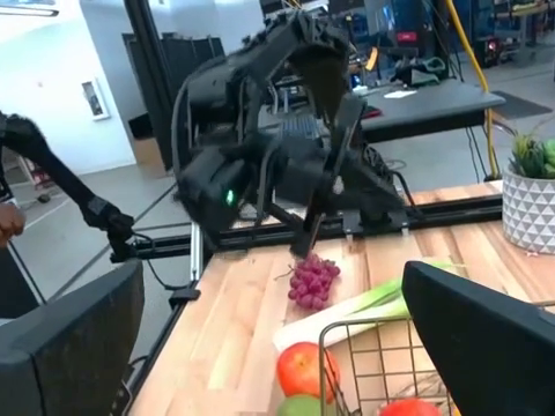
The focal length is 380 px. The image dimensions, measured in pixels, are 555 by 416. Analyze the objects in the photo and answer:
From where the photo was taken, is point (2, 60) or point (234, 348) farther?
point (2, 60)

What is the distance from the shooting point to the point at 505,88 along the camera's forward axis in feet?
16.062

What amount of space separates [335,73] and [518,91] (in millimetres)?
5030

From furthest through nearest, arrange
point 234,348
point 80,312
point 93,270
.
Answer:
point 93,270, point 234,348, point 80,312

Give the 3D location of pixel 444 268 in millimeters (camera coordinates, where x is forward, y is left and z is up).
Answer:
(634, -270, -99)

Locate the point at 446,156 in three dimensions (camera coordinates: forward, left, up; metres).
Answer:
(3.234, -1.390, 0.426)

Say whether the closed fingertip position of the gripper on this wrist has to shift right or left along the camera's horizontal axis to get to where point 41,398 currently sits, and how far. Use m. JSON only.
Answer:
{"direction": "left", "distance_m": 0.039}

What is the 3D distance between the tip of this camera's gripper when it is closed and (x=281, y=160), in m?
0.260

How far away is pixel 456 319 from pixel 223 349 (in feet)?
1.698

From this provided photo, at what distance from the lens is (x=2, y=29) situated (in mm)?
4542

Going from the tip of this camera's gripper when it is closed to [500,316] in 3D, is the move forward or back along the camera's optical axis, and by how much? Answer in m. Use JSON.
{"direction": "back", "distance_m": 0.032}

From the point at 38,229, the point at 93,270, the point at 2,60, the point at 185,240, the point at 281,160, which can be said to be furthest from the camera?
the point at 2,60

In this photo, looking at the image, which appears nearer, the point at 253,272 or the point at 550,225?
the point at 550,225

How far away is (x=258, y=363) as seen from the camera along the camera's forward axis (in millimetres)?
520

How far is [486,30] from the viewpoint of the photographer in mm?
5157

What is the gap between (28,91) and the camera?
4.844 m

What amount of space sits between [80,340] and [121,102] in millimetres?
5765

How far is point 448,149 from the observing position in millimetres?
3401

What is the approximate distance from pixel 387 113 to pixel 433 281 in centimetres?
104.9

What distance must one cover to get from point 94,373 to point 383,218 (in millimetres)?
751

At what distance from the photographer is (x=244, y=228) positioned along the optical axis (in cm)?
88.1

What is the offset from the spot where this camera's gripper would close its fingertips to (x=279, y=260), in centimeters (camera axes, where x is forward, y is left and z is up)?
(65.2, -0.1, -8.7)

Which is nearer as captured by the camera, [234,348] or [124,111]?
[234,348]

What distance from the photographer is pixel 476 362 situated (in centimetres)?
8.3

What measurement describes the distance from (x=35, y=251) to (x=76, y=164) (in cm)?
233.2

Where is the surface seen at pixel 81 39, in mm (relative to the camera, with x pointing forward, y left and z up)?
(4725, 2595, 2228)

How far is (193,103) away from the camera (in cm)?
39.7
